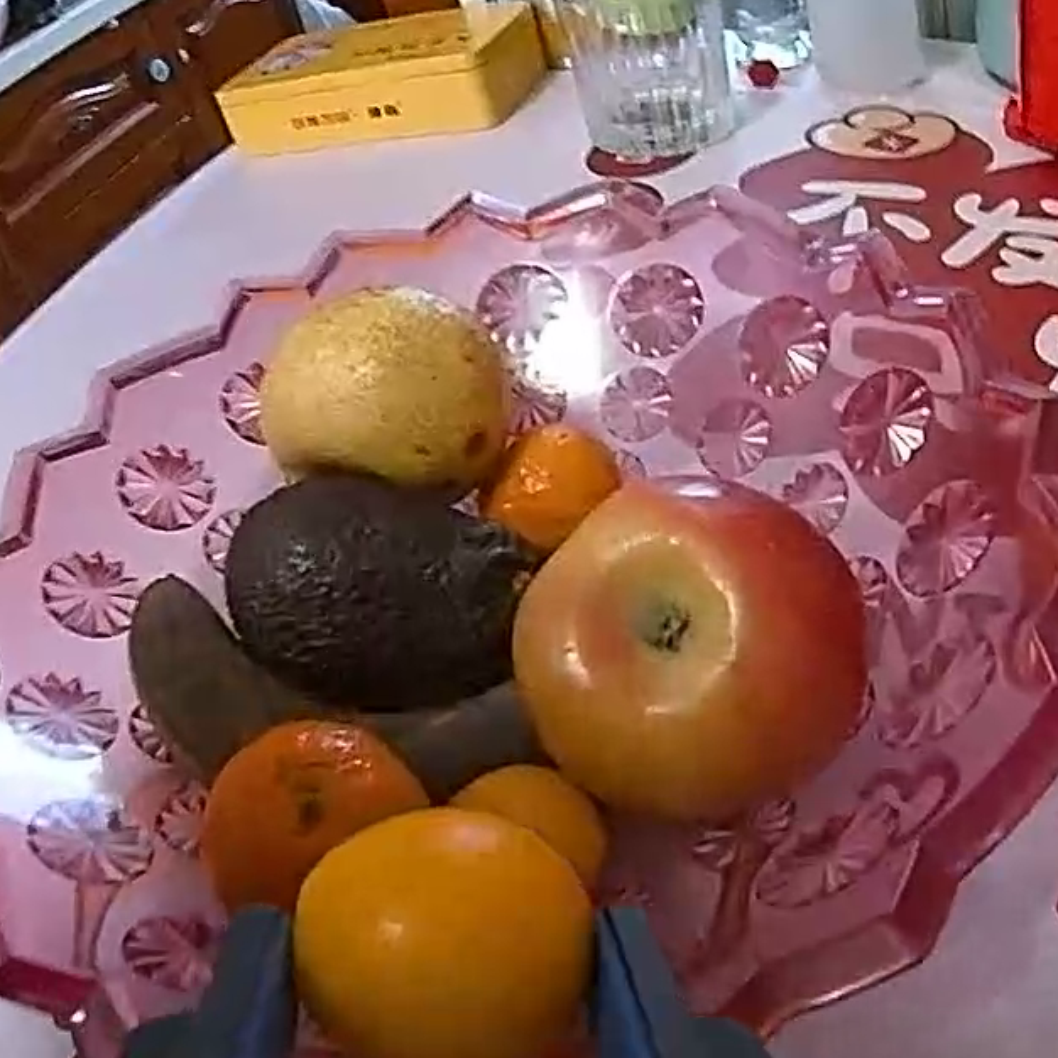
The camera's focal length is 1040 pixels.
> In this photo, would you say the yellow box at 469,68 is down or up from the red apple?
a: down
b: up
b
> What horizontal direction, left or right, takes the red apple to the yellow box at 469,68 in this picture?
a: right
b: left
b
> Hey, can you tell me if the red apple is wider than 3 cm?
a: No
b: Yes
b
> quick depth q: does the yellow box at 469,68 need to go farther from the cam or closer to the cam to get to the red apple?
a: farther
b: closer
b
